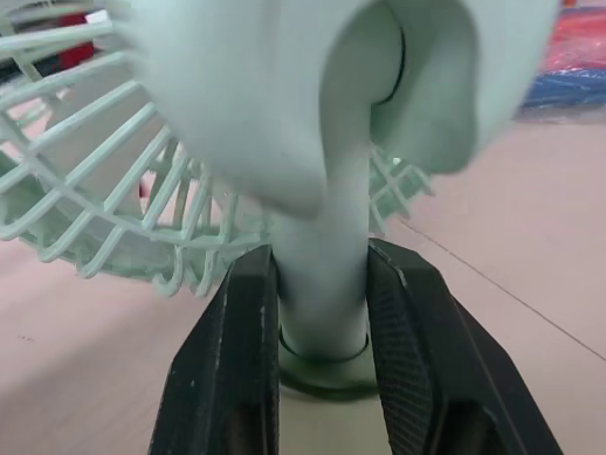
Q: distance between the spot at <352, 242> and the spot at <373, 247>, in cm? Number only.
0.5
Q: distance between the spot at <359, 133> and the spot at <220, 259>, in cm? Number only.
4.2
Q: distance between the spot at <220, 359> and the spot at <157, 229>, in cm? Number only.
3.1
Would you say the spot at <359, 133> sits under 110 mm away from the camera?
yep
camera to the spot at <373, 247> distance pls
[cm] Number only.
8.6
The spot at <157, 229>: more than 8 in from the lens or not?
nope
